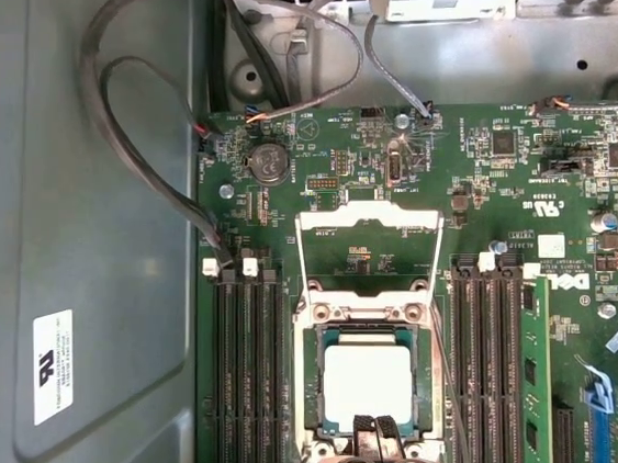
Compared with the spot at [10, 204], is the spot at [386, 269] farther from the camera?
yes
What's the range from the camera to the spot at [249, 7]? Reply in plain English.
In this image, the depth of the spot at [249, 7] is roughly 9.7 inches.
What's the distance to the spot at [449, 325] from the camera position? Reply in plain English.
The z-distance from the camera to the spot at [449, 325] is 8.6 inches.
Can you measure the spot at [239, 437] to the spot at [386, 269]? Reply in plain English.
Measured point to point, the spot at [239, 437] and the spot at [386, 269] are 4.6 inches apart.
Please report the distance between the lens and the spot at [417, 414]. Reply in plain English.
Measured from the camera, the spot at [417, 414] is 8.6 inches away.
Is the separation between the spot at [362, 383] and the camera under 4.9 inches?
no
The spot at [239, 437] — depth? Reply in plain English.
The depth of the spot at [239, 437] is 8.9 inches.
